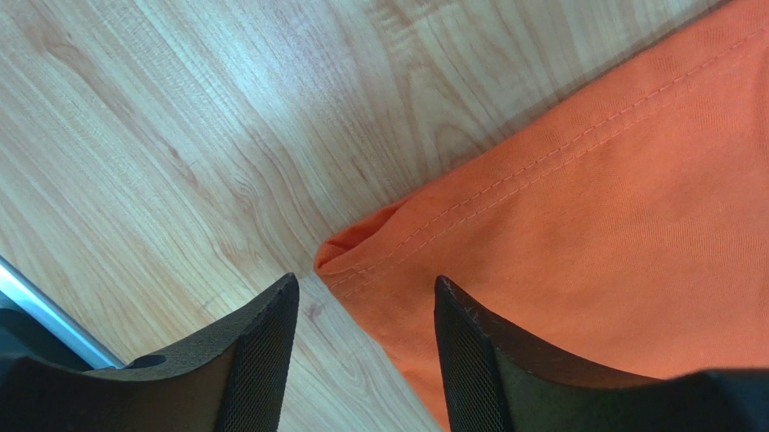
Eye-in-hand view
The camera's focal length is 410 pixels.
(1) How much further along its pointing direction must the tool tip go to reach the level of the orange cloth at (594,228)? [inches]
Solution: Around 0.5 in forward.
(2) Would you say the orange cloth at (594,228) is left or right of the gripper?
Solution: That's right.
